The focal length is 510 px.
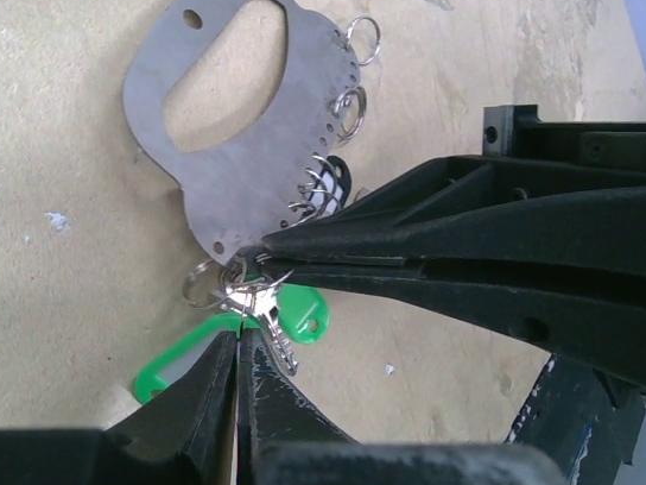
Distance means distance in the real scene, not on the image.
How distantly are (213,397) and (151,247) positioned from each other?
0.310 feet

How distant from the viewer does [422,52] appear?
11.86 inches

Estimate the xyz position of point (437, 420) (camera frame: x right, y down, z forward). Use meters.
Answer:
(0.058, 0.092, 0.268)

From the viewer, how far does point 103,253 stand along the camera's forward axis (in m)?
0.160

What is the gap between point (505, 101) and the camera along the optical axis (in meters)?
0.362

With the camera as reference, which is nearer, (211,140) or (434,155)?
(211,140)

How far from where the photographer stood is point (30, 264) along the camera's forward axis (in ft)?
0.471

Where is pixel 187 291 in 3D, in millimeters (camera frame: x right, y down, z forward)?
(-49, 18, 178)

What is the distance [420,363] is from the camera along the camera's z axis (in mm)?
265

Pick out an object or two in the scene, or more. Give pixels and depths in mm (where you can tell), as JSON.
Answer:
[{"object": "keys", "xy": [296, 313], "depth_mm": 196}, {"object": "keyring", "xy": [244, 183]}]

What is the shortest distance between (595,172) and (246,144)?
11.8 centimetres

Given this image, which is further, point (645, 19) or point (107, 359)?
point (645, 19)

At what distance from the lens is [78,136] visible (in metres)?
0.159

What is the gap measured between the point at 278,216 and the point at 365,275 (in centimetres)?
5.5

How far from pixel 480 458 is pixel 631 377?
11.8cm

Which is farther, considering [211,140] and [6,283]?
[211,140]

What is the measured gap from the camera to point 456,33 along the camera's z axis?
1.084 ft

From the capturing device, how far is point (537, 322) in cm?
14.4
